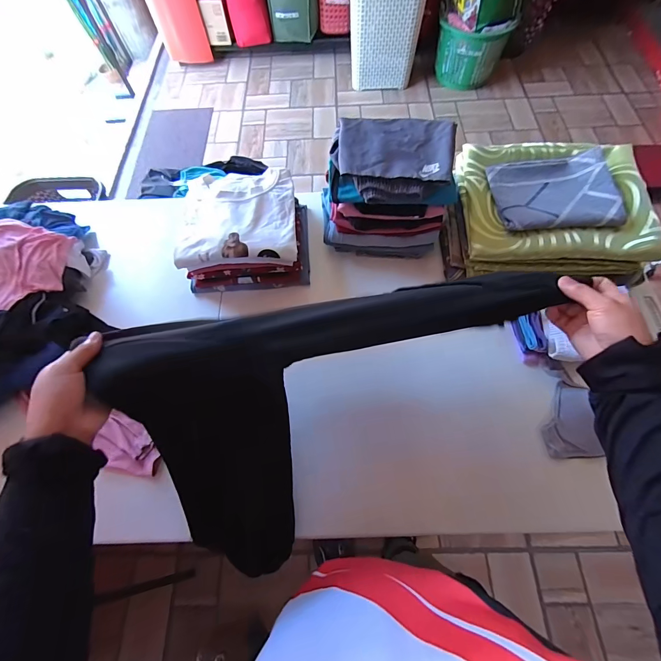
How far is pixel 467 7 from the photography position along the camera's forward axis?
5.806ft

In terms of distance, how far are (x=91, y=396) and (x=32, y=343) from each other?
44.0 centimetres

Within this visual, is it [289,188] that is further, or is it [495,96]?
[495,96]

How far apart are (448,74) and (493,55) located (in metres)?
0.261

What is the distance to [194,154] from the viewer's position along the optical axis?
1.931 meters

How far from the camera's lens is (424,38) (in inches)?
81.72

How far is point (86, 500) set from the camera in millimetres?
315

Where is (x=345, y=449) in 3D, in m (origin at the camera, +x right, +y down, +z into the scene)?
(0.040, 0.308, 0.853)

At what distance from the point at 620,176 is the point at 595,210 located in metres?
0.128

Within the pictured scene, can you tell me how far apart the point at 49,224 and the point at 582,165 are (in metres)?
1.128

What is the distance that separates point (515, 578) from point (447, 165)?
1270 mm

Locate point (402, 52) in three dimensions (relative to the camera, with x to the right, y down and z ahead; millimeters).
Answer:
(431, -1658, 1969)

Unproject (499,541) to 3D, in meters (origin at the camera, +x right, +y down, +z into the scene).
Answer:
(0.573, 0.716, 1.118)

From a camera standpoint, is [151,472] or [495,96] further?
[495,96]

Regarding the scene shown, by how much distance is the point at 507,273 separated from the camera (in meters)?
0.407

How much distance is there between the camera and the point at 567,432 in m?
0.561

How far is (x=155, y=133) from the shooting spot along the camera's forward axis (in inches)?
77.91

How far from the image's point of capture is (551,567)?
3.537 ft

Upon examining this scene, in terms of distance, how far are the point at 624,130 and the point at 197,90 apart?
8.776 ft

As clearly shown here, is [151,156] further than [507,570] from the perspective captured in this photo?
Yes

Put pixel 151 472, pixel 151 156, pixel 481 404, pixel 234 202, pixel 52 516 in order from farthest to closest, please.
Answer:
1. pixel 151 156
2. pixel 481 404
3. pixel 234 202
4. pixel 151 472
5. pixel 52 516

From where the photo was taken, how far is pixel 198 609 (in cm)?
107.0

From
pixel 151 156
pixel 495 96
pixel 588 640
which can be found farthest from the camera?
pixel 495 96
